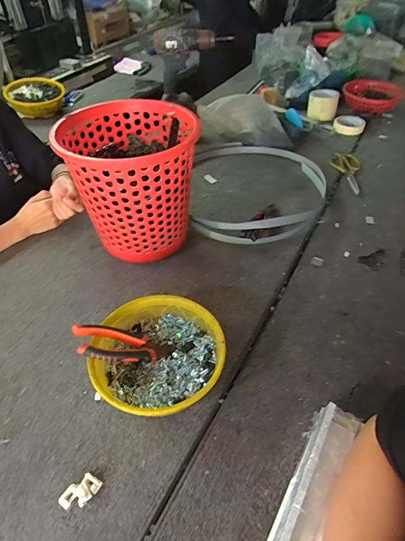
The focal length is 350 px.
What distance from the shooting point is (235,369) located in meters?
0.553

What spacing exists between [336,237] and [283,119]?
1.643 ft

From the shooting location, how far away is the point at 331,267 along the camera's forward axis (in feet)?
2.306

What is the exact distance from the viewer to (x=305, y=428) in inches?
19.08

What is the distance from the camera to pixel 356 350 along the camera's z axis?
0.577 meters

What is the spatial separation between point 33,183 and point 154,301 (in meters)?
0.579

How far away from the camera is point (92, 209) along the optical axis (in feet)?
2.057

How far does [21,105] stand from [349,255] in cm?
138.8

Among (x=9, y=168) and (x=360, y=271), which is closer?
(x=360, y=271)

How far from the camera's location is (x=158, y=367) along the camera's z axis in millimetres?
525

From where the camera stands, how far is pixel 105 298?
65.7 cm

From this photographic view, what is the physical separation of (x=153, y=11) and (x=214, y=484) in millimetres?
2660

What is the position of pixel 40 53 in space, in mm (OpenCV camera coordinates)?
(-743, -993, 1628)

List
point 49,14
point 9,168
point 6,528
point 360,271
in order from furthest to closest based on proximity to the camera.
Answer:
point 49,14 > point 9,168 > point 360,271 > point 6,528

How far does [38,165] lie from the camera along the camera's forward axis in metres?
0.928

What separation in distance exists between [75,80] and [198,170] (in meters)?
1.159

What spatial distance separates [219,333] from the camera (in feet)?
1.730

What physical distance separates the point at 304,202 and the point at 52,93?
122.4 centimetres

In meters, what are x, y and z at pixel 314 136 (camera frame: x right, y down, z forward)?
(0.347, -0.415, 1.091)

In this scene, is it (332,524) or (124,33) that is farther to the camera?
(124,33)

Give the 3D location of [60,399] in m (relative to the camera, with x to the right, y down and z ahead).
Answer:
(-0.211, 0.191, 0.516)

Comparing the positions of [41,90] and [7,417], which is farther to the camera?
[41,90]

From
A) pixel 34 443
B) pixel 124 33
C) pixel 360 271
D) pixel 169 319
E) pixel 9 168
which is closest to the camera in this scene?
pixel 34 443
